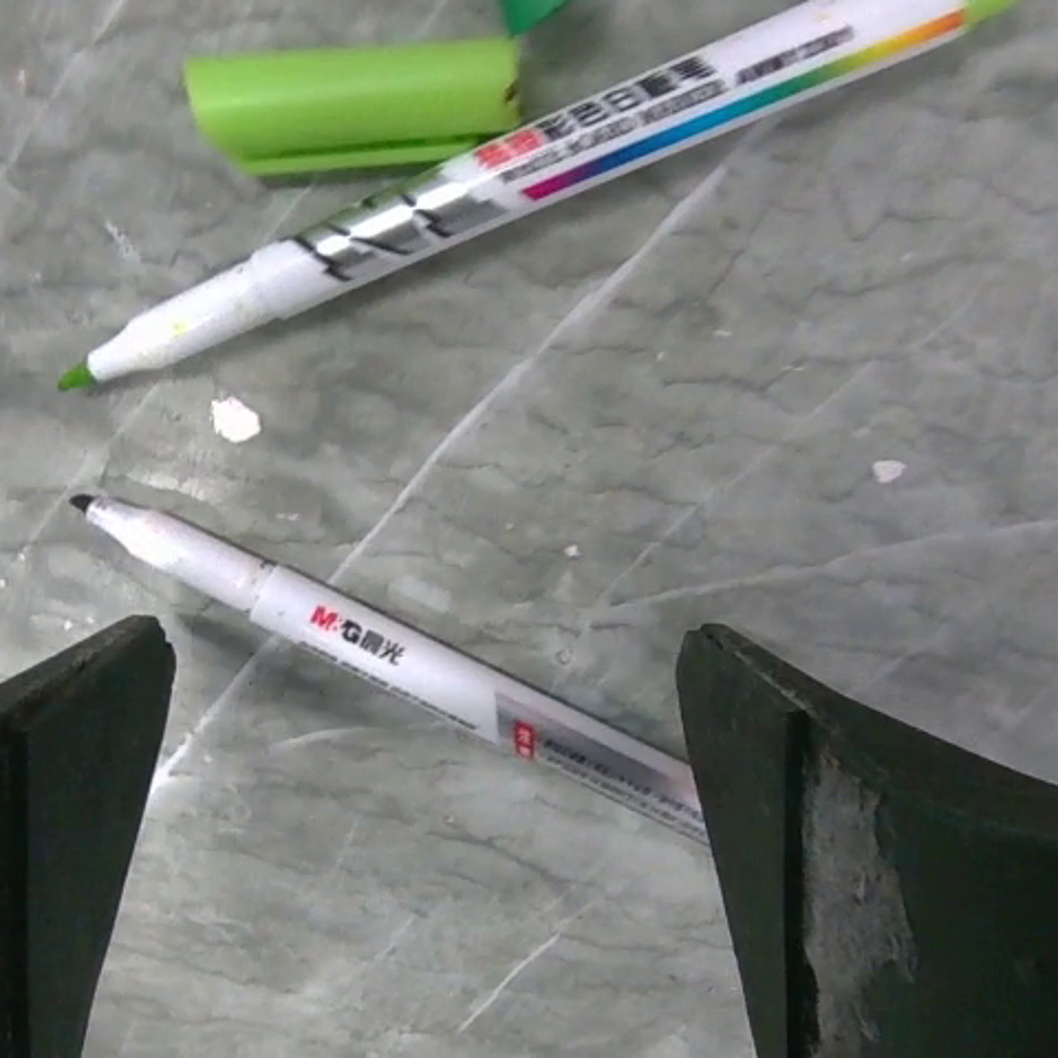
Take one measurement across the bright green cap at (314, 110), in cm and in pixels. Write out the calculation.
Real span ≈ 4.1 cm
Endpoints: (196, 118), (518, 97)
Apparent span = √((518 − 196)² + (118 − 97)²) = 323 px
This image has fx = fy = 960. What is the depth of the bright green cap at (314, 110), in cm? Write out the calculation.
Distance = focal length × real span / apparent span = 960 × 4.1 / 323 = 12.2 cm
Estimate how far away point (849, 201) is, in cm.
12.8
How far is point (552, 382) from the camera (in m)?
0.14
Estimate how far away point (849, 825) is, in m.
0.08
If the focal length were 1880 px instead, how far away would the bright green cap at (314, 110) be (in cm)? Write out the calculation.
Distance = focal length × real span / apparent span = 1880 × 4.1 / 323 = 23.9 cm
